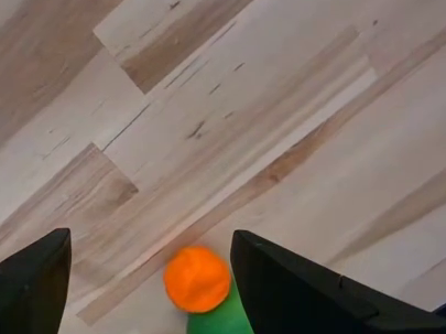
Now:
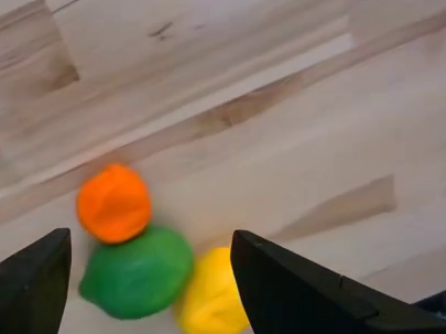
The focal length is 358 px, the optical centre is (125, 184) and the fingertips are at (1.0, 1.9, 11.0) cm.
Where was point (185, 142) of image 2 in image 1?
[243, 205]
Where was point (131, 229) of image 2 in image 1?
[219, 296]
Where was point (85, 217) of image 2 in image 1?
[174, 295]
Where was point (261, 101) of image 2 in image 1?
[302, 152]
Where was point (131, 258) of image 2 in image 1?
[225, 319]
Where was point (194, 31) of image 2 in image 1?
[225, 120]
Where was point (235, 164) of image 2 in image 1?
[292, 208]
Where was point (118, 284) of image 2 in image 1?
out of view
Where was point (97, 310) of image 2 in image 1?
out of view
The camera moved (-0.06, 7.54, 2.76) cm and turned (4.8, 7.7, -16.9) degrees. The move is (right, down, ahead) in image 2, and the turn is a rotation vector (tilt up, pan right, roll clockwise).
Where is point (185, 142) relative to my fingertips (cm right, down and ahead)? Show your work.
Same point in image 1: (243, 205)
Lens distortion: small
Without the rotation = (243, 205) rotated by (-4.8, -7.7, 16.9) degrees = (178, 260)
Shift in y = 260 - 142 = 118 px
Pixels from centre = 260 - 184 = 76 px
Depth = (focal length × move down - pixels from centre × move ahead) / shift = (358 × 7.54 - 76 × 2.76) / 118 = (2699.32 - 209.76) / 118 = 2489.56 / 118 = 21.1 cm
Right of the camera = (x - centre x) × depth / focal length = (185 - 125) × 21.1 / 358 = 3.5 cm
Down from the camera = (y - centre y) × depth / focal length = (142 - 184) × 21.1 / 358 = -2.5 cm
Offset = (right, down, depth) - fingertips = (3.5, -2.5, 21.1) - (1.0, 1.9, 11.0) = (2.5, -4.4, 10.1) cm
Is that point where the fingertips would close? no
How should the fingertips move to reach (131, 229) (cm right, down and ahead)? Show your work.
Same point in image 1: (219, 296)
Lens distortion: small
Without the rotation = (219, 296) rotated by (-4.8, -7.7, 16.9) degrees = (131, 343)
Shift in y = 343 - 229 = 114 px
Pixels from centre = 343 - 184 = 159 px
Depth = (focal length × move down - pixels from centre × move ahead) / shift = (358 × 7.54 - 159 × 2.76) / 114 = (2699.32 - 438.84) / 114 = 2260.48 / 114 = 19.8 cm
Right of the camera = (x - centre x) × depth / focal length = (131 - 125) × 19.8 / 358 = 0.3 cm
Down from the camera = (y - centre y) × depth / focal length = (229 - 184) × 19.8 / 358 = 2.5 cm
Offset = (right, down, depth) - fingertips = (0.3, 2.5, 19.8) - (1.0, 1.9, 11.0) = (-0.7, 0.6, 8.8) cm
Is that point where the fingertips would close? no
